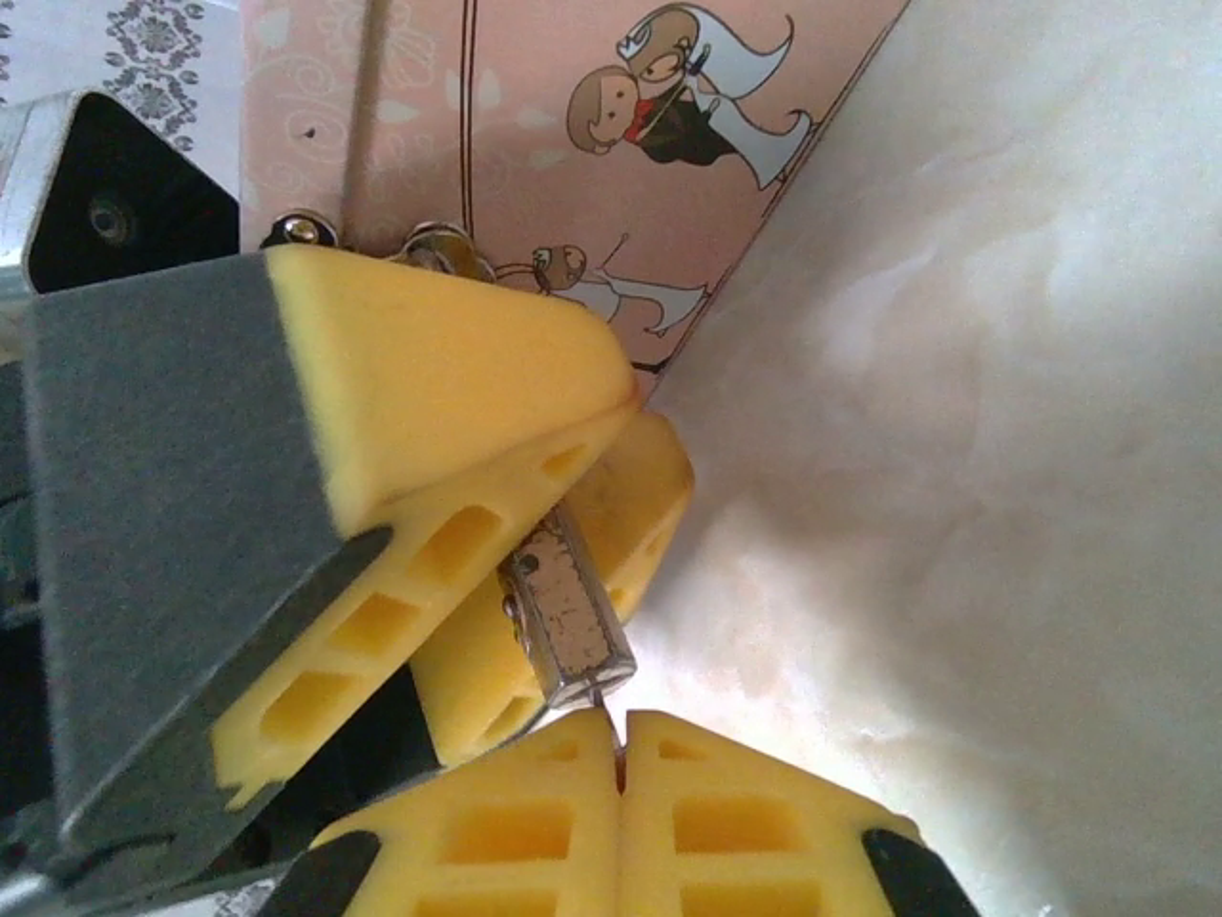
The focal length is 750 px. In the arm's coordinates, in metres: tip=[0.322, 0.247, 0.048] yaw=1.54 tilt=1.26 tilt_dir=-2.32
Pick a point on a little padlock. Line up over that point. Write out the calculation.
Little padlock: at (568, 616)
Where the gripper would land: (616, 750)
Gap right in the picture ≈ 0.004 m
Gap up in the picture ≈ 0.017 m
Picture right, in the arm's axes = (cos(yaw), sin(yaw)) = (cos(1.54), sin(1.54)) = (0.031, 1.000)
Picture up, in the arm's axes = (-sin(yaw), cos(yaw)) = (-1.000, 0.031)
Move = gap right × picture right + gap up × picture up = 0.004 × (0.031, 1.000) + 0.017 × (-1.000, 0.031) = (-0.017, 0.005) m
Target = tip + move = (0.322, 0.247) + (-0.017, 0.005) = (0.305, 0.252) m
Length of the move = √((-0.017)² + 0.005²) = 0.018 m
Lined up before the move (within 0.02 m)? 0.018 < 0.02, so yes
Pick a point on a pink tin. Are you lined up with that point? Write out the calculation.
Pink tin: at (573, 153)
Where the gripper would land: (616, 750)
Gap right in the picture ≈ -0.007 m
Gap up in the picture ≈ 0.088 m
Picture right, in the arm's axes = (cos(yaw), sin(yaw)) = (cos(1.54), sin(1.54)) = (0.031, 1.000)
Picture up, in the arm's axes = (-sin(yaw), cos(yaw)) = (-1.000, 0.031)
Move = gap right × picture right + gap up × picture up = -0.007 × (0.031, 1.000) + 0.088 × (-1.000, 0.031) = (-0.088, -0.004) m
Target = tip + move = (0.322, 0.247) + (-0.088, -0.004) = (0.234, 0.243) m
Length of the move = √((-0.088)² + (-0.004)²) = 0.088 m
Lined up (within 0.02 m)? 0.088 ≥ 0.02, so no
